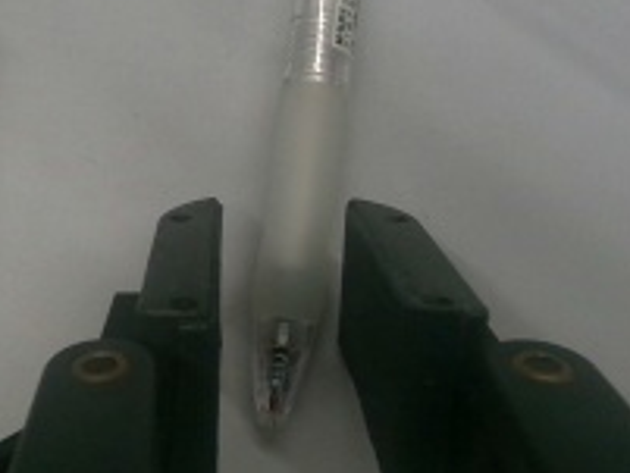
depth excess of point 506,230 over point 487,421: 5.2 centimetres.
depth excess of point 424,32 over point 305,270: 2.1 centimetres.
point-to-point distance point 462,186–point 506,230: 1.0 centimetres.
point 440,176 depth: 12.3 centimetres.
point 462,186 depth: 12.3 centimetres.
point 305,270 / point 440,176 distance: 3.1 centimetres.
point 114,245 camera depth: 11.2 centimetres.
